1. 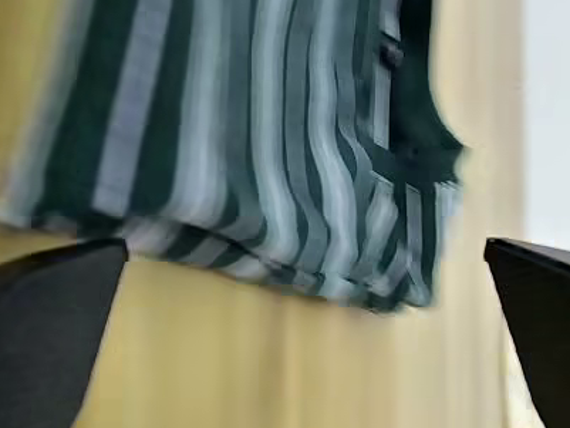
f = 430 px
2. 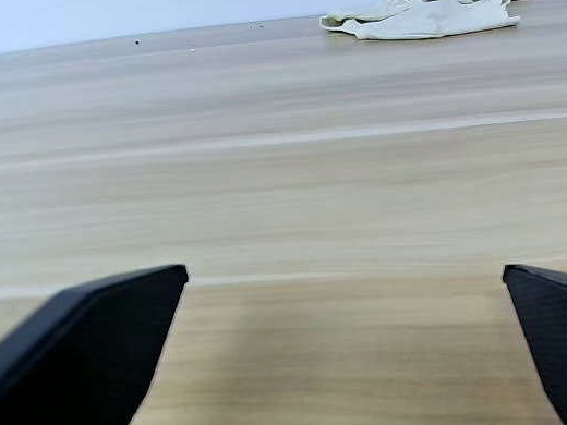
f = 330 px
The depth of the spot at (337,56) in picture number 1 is 0.22 m.
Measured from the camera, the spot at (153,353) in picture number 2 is 0.08 m away.
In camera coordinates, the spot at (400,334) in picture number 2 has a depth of 0.10 m.
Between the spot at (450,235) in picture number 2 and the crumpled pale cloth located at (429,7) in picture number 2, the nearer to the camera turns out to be the spot at (450,235) in picture number 2.
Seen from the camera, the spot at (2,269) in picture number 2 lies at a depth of 0.17 m.
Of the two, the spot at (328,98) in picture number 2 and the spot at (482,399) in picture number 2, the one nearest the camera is the spot at (482,399) in picture number 2.
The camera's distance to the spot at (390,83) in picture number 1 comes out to 0.27 m.
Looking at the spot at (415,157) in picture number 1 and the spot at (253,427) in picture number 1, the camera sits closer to the spot at (253,427) in picture number 1.
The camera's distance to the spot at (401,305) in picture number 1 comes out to 0.27 m.
